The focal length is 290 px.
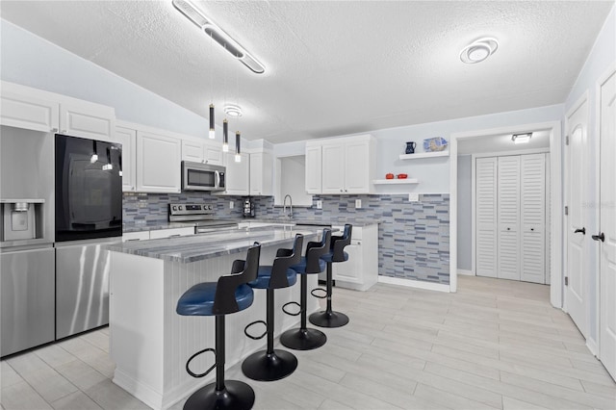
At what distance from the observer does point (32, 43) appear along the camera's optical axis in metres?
2.86

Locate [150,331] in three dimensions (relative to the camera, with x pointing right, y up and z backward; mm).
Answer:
(-920, -740, -1716)

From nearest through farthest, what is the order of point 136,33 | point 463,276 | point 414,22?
point 414,22, point 136,33, point 463,276

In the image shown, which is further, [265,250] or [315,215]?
[315,215]

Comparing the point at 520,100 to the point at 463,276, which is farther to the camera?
the point at 463,276

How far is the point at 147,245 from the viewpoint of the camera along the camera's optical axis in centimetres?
182

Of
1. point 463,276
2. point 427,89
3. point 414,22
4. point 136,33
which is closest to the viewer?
point 414,22

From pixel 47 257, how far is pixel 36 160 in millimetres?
823

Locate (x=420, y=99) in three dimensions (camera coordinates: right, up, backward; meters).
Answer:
(1.34, 1.26, -3.50)

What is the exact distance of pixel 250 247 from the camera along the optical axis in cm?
161

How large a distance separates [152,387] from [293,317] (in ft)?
4.39

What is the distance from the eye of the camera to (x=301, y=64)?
298 centimetres

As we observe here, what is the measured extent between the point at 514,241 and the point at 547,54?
3111 mm

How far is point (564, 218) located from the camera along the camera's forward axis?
3.30m

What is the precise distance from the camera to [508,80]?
296 centimetres

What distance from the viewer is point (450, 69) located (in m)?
2.86

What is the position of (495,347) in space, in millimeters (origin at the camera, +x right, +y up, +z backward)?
(1544, -1179, -2420)

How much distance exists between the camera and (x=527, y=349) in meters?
2.39

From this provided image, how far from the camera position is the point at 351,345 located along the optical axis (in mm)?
2441

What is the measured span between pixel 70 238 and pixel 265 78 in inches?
97.3

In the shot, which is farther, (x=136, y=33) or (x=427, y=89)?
(x=427, y=89)

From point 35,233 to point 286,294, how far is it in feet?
7.17

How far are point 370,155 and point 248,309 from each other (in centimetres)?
285
